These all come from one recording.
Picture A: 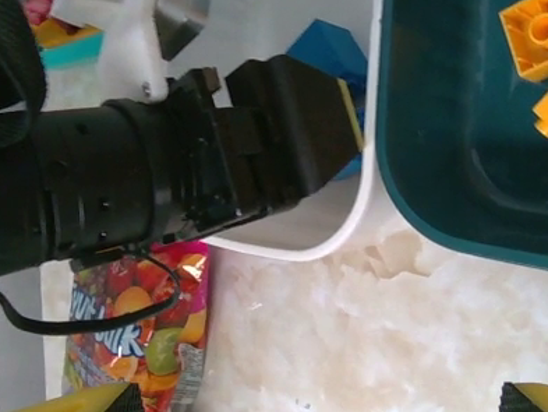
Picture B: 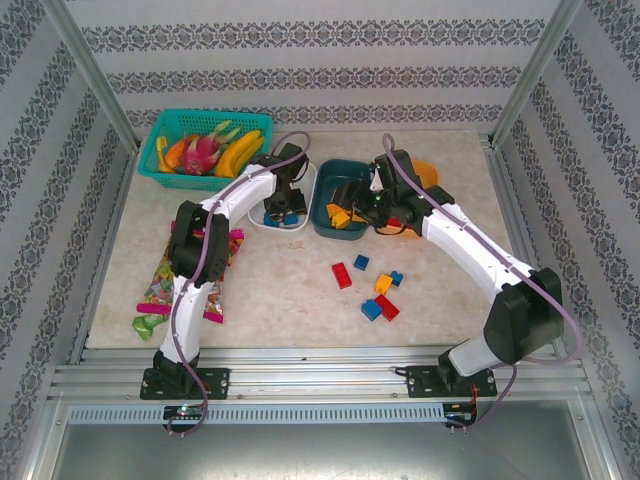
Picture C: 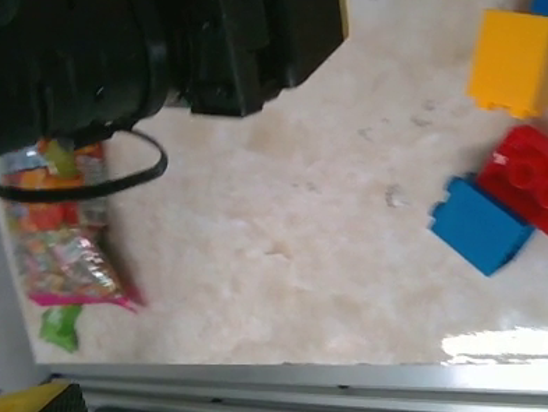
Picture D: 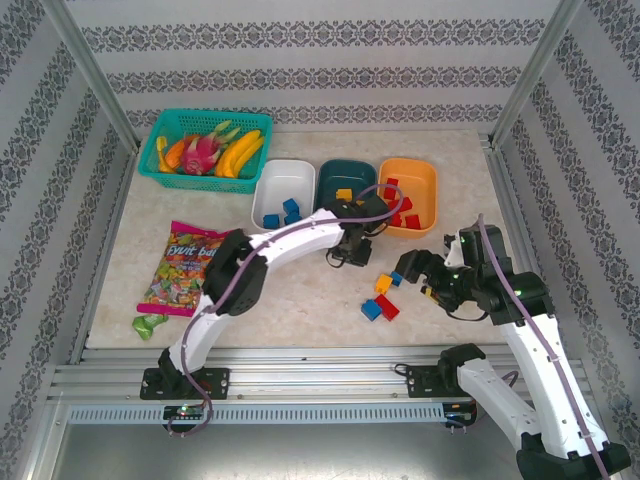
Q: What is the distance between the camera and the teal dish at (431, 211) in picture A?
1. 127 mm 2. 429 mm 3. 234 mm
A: 3
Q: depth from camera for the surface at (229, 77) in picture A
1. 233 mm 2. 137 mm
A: 1
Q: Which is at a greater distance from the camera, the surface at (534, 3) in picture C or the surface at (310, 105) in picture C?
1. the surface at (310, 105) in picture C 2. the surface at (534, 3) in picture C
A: 1
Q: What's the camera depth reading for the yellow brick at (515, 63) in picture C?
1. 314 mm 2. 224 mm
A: 2
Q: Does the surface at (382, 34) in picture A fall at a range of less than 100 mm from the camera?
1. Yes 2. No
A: 2
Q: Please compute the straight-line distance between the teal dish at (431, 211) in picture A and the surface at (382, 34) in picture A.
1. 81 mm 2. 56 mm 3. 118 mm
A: 1
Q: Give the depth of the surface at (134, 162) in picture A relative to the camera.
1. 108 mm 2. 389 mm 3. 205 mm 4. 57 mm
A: 3
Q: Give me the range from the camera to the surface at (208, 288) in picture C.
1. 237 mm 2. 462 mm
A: 2
